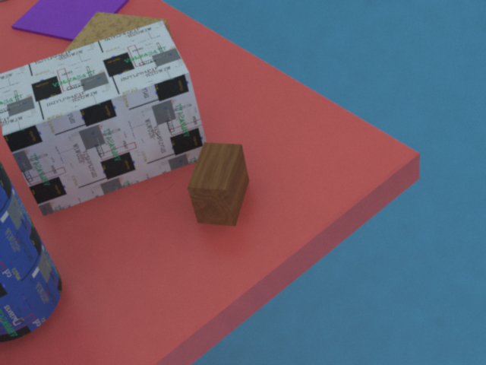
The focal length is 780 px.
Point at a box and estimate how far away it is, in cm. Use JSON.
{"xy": [101, 117], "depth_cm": 51.9}
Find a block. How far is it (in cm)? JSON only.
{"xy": [219, 184], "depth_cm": 50.5}
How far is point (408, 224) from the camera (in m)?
1.301
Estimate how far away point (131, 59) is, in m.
0.537
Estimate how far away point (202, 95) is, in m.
0.627
